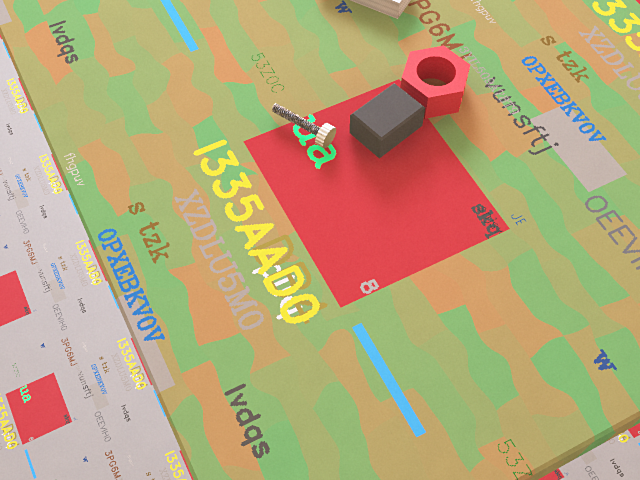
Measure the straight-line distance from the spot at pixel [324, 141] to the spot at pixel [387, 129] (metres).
0.038
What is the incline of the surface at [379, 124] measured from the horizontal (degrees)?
0
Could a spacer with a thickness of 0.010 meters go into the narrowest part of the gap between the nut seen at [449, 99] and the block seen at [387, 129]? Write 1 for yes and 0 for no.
0
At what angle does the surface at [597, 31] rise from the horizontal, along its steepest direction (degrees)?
0
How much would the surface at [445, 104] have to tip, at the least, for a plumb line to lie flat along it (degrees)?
0
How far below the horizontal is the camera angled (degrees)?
59
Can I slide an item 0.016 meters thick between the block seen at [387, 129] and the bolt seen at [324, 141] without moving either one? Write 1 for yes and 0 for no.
0
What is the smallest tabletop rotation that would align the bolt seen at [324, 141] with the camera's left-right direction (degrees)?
35
